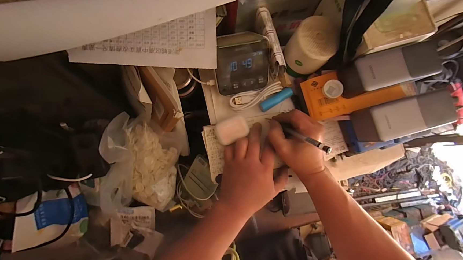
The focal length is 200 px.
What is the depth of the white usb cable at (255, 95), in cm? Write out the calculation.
Edge pixels: (229, 104), (283, 87)
Real size ~ 10.5 cm
Apparent size = sqrt((283 - 229)**2 + (104 - 87)**2) = 57 px
Distance = focal length * real size / apparent size = 200 * 10.5 / 57 = 36.8 cm
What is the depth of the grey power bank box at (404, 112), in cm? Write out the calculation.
Edge pixels: (354, 130), (454, 104)
Real size ~ 16.5 cm
Apparent size = sqrt((454 - 354)**2 + (130 - 104)**2) = 103 px
Distance = focal length * real size / apparent size = 200 * 16.5 / 103 = 32.0 cm
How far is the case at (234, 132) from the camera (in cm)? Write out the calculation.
Edge pixels: (217, 137), (247, 122)
Real size ~ 6.0 cm
Apparent size = sqrt((247 - 217)**2 + (137 - 122)**2) = 34 px
Distance = focal length * real size / apparent size = 200 * 6.0 / 34 = 35.3 cm
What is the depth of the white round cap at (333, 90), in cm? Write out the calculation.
Edge pixels: (322, 89), (343, 89)
Real size ~ 3.6 cm
Apparent size = 343 - 322 = 21 px
Distance = focal length * real size / apparent size = 200 * 3.6 / 21 = 34.3 cm
